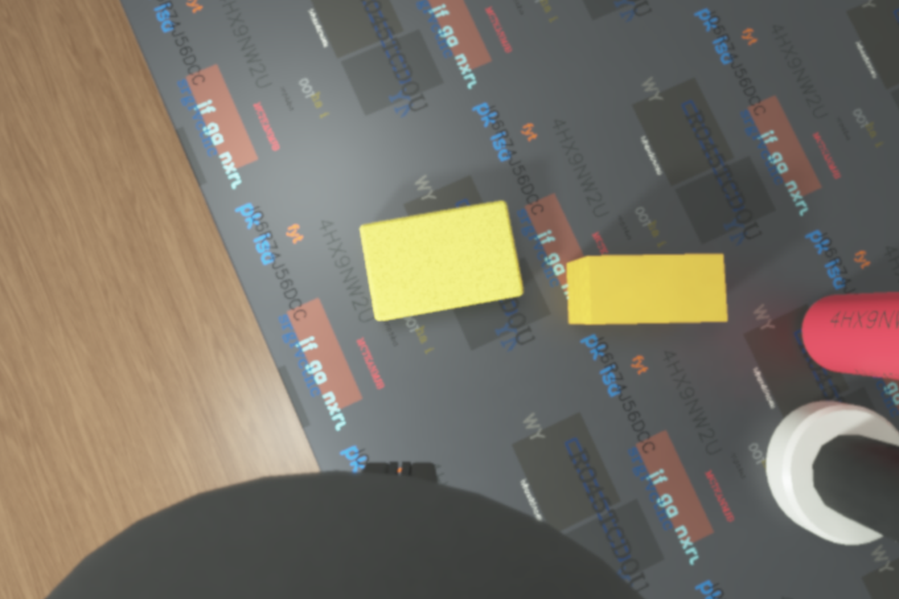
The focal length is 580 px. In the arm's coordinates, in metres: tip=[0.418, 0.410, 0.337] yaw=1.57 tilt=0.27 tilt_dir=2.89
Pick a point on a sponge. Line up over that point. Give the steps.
Sponge: at (440, 259)
Going straight down, the gripper lands at: (404, 364)
Error right in the image ≈ 0.024 m
Error up in the image ≈ 0.069 m
Image right, in the arm's axes = (cos(yaw), sin(yaw)) = (cos(1.57), sin(1.57)) = (0.001, 1.000)
Image up, in the arm's axes = (-sin(yaw), cos(yaw)) = (-1.000, 0.001)
Move = error right · image right + error up · image up = 0.024 · (0.001, 1.000) + 0.069 · (-1.000, 0.001) = (-0.069, 0.024) m
Target = tip + move = (0.418, 0.410) + (-0.069, 0.024) = (0.349, 0.434) m
Distance to move = √((-0.069)² + 0.024²) = 0.073 m
Already lined up (within 0.02 m)? 0.073 ≥ 0.02, so no
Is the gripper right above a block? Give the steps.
Block: at (647, 288)
Going straight down, the gripper lands at: (404, 364)
Error right in the image ≈ 0.150 m
Error up in the image ≈ 0.048 m
Image right, in the arm's axes = (cos(yaw), sin(yaw)) = (cos(1.57), sin(1.57)) = (0.001, 1.000)
Image up, in the arm's axes = (-sin(yaw), cos(yaw)) = (-1.000, 0.001)
Move = error right · image right + error up · image up = 0.150 · (0.001, 1.000) + 0.048 · (-1.000, 0.001) = (-0.048, 0.150) m
Target = tip + move = (0.418, 0.410) + (-0.048, 0.150) = (0.370, 0.560) m
Distance to move = √((-0.048)² + 0.150²) = 0.157 m
Lined up (within 0.02 m)? 0.157 ≥ 0.02, so no
